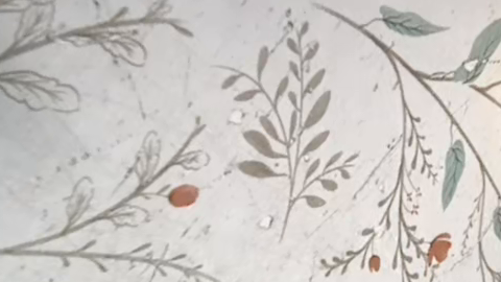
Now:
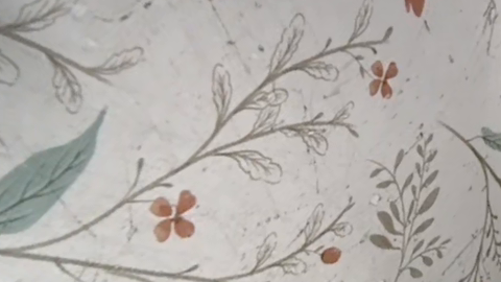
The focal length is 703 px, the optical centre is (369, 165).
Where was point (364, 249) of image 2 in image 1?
[233, 181]
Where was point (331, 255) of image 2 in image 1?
[184, 195]
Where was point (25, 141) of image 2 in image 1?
out of view
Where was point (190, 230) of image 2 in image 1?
out of view
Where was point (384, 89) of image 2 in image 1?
out of view
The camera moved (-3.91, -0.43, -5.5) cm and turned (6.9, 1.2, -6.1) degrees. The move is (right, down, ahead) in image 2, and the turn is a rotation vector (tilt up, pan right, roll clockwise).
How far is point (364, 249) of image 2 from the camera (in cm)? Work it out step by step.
Same point in image 1: (233, 181)
Lens distortion: small, but non-square pixels can throw off triangulation
Depth ≈ 23.6 cm
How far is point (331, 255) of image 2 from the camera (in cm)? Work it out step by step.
Same point in image 1: (184, 195)
Lens distortion: small, but non-square pixels can throw off triangulation
Depth ≈ 22.7 cm
